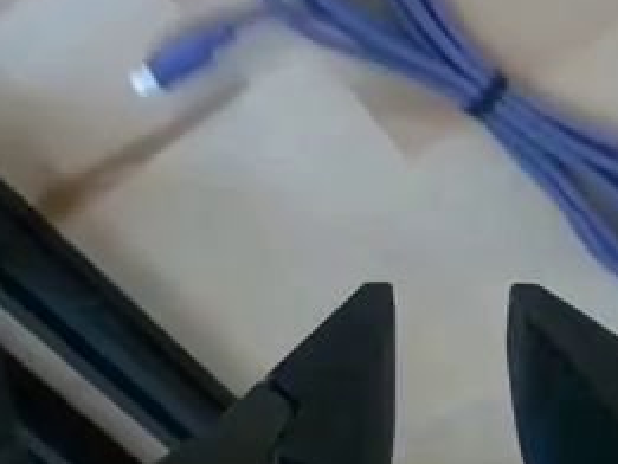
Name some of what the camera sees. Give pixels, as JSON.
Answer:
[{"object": "purple cable", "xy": [519, 126]}]

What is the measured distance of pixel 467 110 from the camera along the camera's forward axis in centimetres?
20.0

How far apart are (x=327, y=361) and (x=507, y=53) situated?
152 millimetres

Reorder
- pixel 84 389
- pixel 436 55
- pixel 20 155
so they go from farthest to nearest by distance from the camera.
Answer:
pixel 84 389 → pixel 20 155 → pixel 436 55

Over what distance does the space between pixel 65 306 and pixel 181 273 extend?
37mm

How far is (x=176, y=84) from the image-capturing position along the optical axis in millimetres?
208

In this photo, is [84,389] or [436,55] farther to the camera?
[84,389]

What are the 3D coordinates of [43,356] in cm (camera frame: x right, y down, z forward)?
(-8.8, 4.1, 26.7)

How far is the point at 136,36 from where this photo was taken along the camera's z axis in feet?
0.710

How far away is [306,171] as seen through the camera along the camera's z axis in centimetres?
23.3

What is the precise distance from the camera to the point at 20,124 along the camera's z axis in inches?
9.27

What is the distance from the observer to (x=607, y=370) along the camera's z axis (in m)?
0.074

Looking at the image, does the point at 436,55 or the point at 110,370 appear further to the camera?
the point at 110,370

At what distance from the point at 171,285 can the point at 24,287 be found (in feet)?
0.147

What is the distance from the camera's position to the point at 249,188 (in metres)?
0.238

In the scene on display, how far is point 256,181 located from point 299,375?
165 mm

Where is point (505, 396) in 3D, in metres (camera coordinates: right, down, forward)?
(0.071, 0.059, 0.273)

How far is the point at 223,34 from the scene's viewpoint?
8.10 inches
